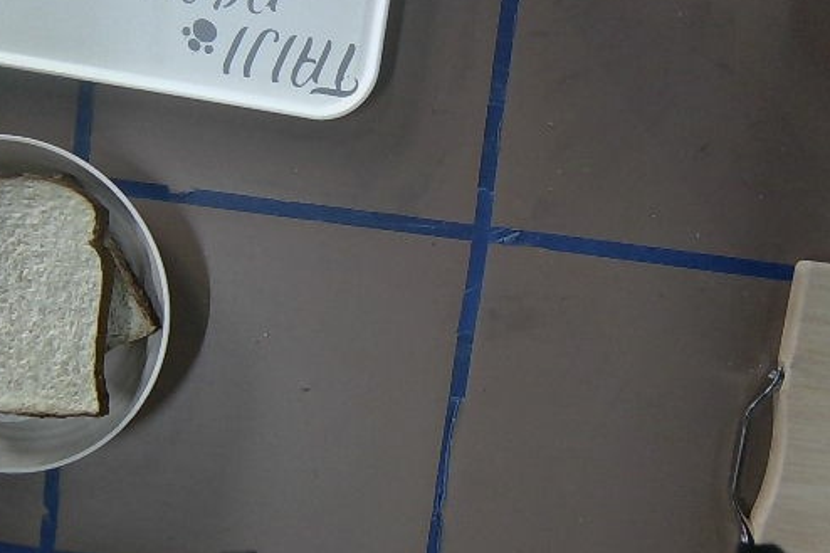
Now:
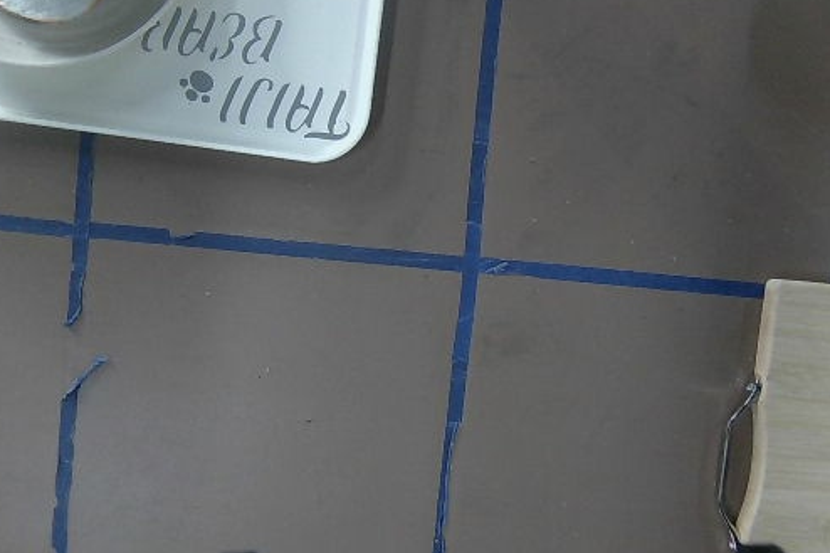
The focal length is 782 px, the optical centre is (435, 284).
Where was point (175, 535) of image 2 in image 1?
[167, 499]
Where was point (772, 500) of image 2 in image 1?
[789, 494]
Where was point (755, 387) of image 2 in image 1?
[777, 375]
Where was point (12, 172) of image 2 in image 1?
[9, 120]
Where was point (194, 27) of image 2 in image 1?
out of view
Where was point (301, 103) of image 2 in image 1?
[308, 56]
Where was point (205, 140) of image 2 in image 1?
[207, 93]
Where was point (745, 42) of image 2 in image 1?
[786, 4]
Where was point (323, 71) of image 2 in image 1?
[332, 23]
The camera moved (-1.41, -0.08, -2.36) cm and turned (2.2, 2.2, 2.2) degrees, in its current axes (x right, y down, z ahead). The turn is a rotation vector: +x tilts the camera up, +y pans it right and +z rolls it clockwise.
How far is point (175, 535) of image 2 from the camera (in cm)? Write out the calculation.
Match in image 1: (167, 499)
Lens distortion: small
With the camera's turn undone = (167, 499) rotated by (-2.2, -2.2, -2.2) degrees = (139, 546)
Parallax in x = 139 - 175 = -36 px
Pixels from centre = 139 - 435 = -296 px
Depth = (focal length * move right - pixels from centre * move ahead) / parallax = (782 * (-1.41) - (-296) * (-2.36)) / (-36) = (-1102.62 - 698.56) / (-36) = -1801.18 / (-36) = 50.0 cm
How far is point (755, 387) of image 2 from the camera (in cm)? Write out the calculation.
Match in image 1: (777, 375)
Lens distortion: small
With the camera's turn undone = (777, 375) rotated by (-2.2, -2.2, -2.2) degrees = (747, 391)
Parallax in x = 747 - 755 = -8 px, too small to triangulate
Estimated depth ~ 48.8 cm
